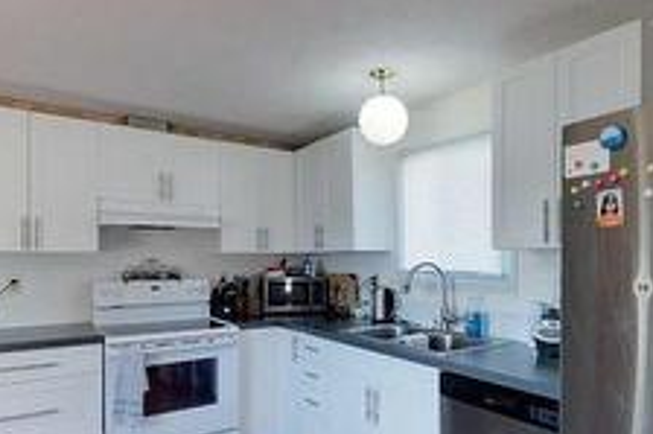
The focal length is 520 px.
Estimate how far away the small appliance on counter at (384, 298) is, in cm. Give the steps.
Opposite edges: (376, 277), (377, 325)
True size ≈ 31.5 cm
Apparent size = √((377 - 376)² + (325 - 277)²) = 48 px
Distance from the camera = focal length × true size / apparent size = 520 × 31.5 / 48 = 341.2 cm
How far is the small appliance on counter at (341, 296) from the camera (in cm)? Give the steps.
Opposite edges: (343, 272), (343, 320)
True size ≈ 35.7 cm
Apparent size = 320 - 272 = 48 px
Distance from the camera = focal length × true size / apparent size = 520 × 35.7 / 48 = 386.8 cm
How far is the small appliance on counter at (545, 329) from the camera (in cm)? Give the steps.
Opposite edges: (548, 305), (545, 359)
True size ≈ 24.2 cm
Apparent size = √((548 - 545)² + (359 - 305)²) = 54 px
Distance from the camera = focal length × true size / apparent size = 520 × 24.2 / 54 = 233.0 cm
